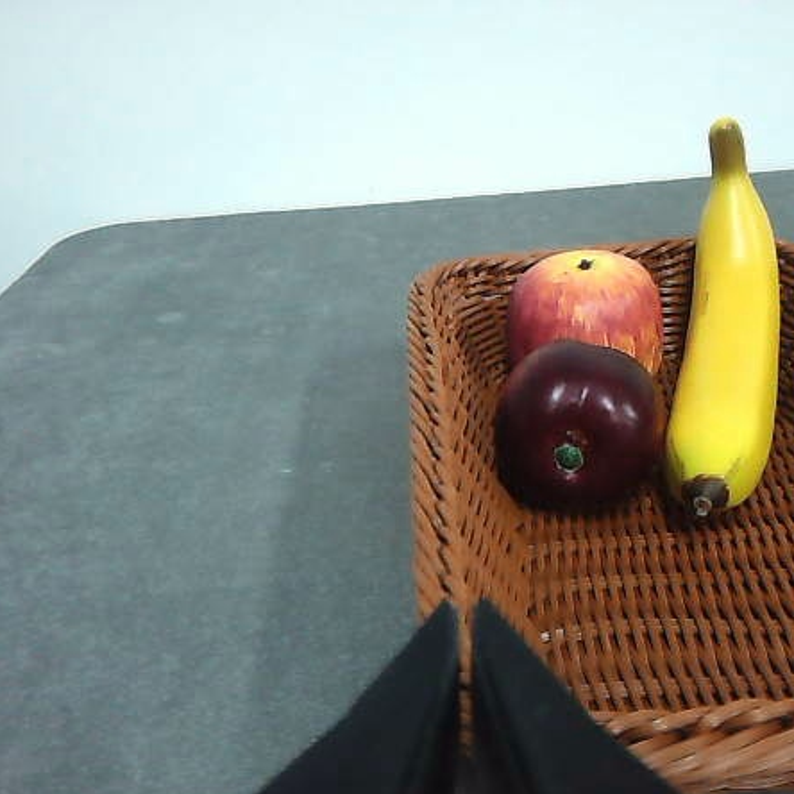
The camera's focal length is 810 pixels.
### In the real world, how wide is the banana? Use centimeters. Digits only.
3.7

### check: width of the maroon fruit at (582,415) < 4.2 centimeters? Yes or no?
no

